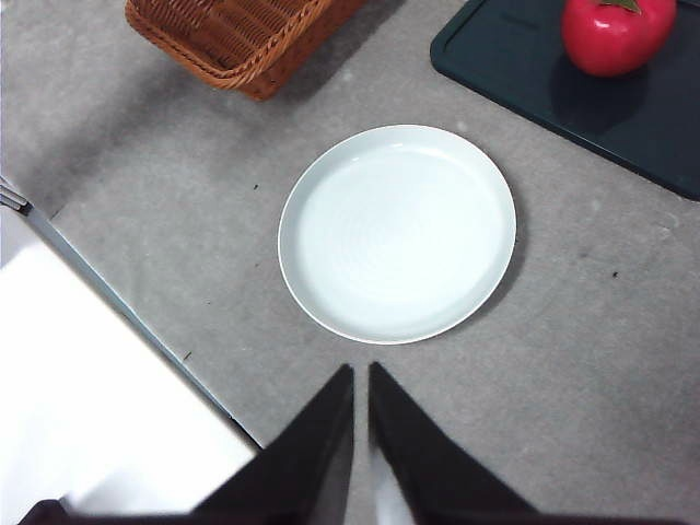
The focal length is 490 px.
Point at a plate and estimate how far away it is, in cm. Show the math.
Location: (397, 235)
Edge pixels: (288, 288), (505, 180)
Apparent size = √((505 - 288)² + (288 - 180)²) = 242 px
True size ≈ 18.5 cm
Distance = focal length · true size / apparent size = 490 · 18.5 / 242 = 37.5 cm
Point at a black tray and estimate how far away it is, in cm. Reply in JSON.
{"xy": [501, 48], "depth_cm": 43.3}
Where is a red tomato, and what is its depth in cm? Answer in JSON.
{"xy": [610, 37], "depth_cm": 35.0}
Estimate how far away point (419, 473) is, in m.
0.075
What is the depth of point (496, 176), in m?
0.378
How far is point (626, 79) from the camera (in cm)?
39.4
